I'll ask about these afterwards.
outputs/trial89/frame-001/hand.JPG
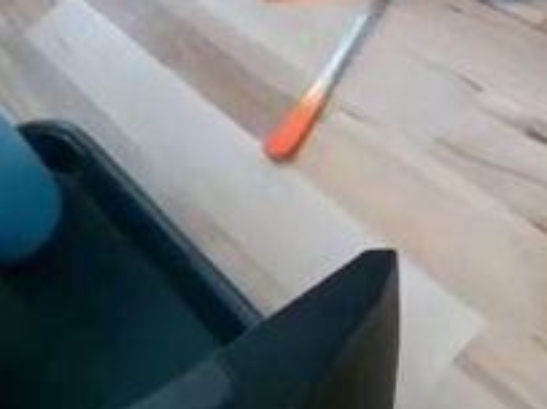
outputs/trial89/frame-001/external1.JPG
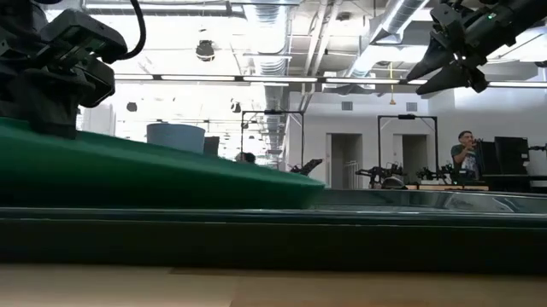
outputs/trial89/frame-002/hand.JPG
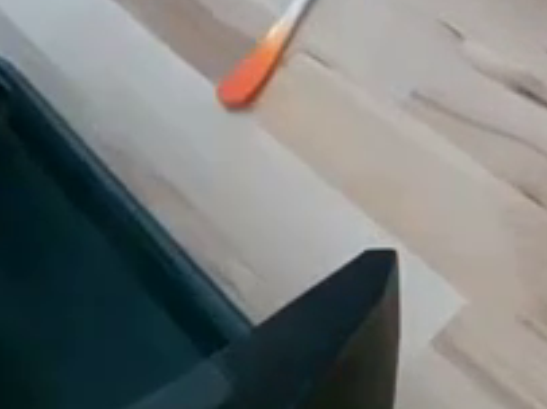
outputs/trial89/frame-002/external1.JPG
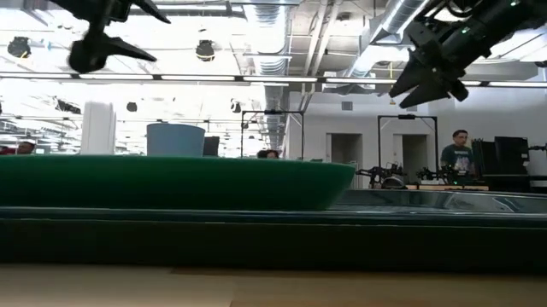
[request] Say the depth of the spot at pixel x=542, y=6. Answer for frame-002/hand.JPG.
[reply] 36.2 cm
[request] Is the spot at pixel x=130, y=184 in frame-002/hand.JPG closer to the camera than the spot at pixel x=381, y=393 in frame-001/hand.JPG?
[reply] no
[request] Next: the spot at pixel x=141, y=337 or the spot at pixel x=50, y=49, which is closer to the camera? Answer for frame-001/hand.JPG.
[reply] the spot at pixel x=141, y=337
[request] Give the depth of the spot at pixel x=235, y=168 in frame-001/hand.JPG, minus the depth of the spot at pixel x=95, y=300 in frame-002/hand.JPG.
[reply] 8.2 cm
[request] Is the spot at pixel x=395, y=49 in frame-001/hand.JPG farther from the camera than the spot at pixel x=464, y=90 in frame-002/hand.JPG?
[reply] yes
